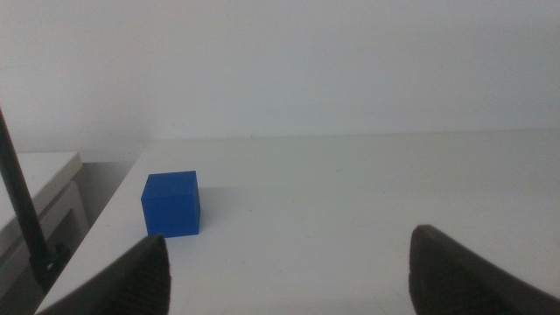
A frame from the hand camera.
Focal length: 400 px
Operator: If each half of the frame held a separate inventory, which half's inventory, right or left, would be missing the blue cube at pixel (171,204)?
A. left
B. right
Robot: B. right
Operator: Should a hand pushing the blue cube at pixel (171,204) toward the gripper rest on its right side, camera's view?
A. yes
B. no
Robot: B. no
